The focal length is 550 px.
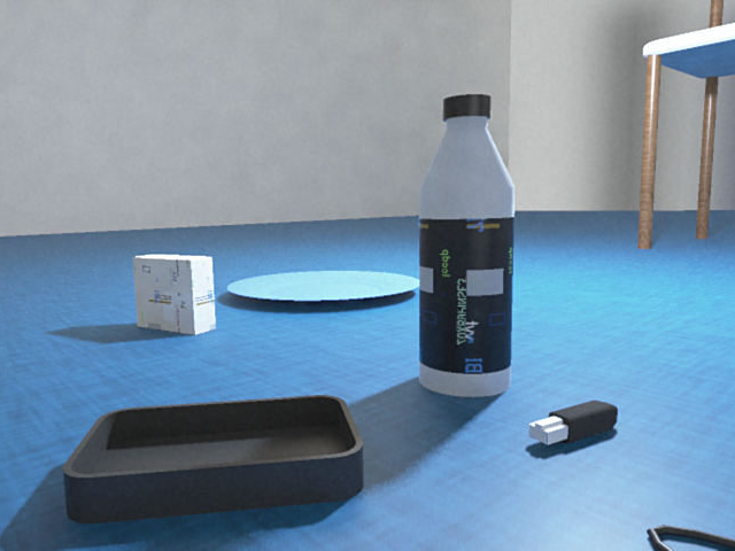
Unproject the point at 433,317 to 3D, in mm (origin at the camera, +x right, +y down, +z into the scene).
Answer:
(42, 27, 360)

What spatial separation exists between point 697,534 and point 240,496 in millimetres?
172

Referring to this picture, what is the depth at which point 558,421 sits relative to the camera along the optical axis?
0.942ft

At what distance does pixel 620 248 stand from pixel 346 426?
1.24 m

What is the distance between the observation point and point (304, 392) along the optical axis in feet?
1.20

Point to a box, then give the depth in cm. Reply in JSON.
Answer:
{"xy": [175, 293], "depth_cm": 52.9}

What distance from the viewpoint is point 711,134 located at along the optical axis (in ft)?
5.06

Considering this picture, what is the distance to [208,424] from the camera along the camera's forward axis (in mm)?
290

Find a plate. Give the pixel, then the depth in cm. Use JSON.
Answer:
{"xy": [324, 286], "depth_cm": 79.6}

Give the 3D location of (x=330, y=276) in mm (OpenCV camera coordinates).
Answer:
(-59, 1, 854)

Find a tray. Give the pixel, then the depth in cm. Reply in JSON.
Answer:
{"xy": [214, 443], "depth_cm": 27.9}

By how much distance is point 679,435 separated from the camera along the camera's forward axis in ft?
0.98

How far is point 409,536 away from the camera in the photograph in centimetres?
20.8

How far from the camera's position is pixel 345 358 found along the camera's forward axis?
0.44 m

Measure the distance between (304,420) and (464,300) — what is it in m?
0.12

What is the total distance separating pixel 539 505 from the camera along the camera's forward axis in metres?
0.23

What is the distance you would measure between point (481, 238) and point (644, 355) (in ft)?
0.66
